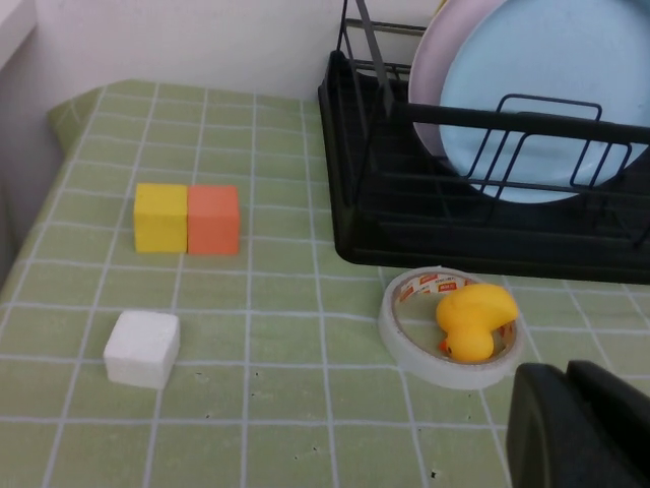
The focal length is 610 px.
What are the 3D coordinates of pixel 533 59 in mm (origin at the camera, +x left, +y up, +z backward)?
(-169, 154, -493)

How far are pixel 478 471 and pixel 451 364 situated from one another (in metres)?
0.063

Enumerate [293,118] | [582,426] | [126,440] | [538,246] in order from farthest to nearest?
[293,118] > [538,246] > [126,440] > [582,426]

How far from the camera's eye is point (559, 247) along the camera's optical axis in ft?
1.558

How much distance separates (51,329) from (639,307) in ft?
1.378

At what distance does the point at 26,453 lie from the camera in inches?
12.47

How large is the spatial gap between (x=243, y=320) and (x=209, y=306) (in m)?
0.026

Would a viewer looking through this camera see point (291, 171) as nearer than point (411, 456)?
No

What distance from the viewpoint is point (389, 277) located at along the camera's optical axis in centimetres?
46.3

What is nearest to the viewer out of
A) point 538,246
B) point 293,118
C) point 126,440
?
point 126,440

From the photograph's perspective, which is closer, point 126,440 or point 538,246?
point 126,440

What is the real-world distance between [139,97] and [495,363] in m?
0.441

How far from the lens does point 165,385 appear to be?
1.183 ft

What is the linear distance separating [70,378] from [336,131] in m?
0.334

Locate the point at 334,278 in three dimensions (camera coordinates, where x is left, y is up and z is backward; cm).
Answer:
(-1.0, -1.9, -45.4)

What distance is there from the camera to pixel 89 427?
0.334 m

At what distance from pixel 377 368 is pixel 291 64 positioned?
0.394 m

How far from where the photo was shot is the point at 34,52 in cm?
64.8

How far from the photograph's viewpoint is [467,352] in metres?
0.391

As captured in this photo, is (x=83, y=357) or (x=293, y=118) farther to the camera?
(x=293, y=118)

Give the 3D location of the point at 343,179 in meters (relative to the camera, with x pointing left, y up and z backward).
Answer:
(-0.019, 0.061, -0.510)

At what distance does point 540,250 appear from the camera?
47.5 centimetres

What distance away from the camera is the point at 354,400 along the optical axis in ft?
1.218
